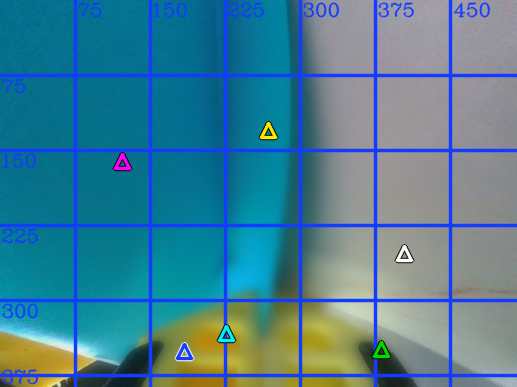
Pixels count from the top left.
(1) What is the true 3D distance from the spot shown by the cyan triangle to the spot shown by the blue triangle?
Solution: Roughly 0.5 inches in a straight line.
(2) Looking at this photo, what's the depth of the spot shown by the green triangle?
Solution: About 2.4 inches.
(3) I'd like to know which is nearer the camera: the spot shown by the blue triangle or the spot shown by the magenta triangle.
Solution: The spot shown by the blue triangle, it seems.
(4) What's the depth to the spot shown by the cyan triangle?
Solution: Close to 2.8 inches.
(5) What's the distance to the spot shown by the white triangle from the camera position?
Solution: I'd estimate 2.3 inches.
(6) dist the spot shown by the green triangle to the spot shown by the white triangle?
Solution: I'd say 0.8 inches.
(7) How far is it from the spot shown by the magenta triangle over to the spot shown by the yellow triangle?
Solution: 1.7 inches or so.
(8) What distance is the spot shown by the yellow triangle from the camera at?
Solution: About 2.8 inches.
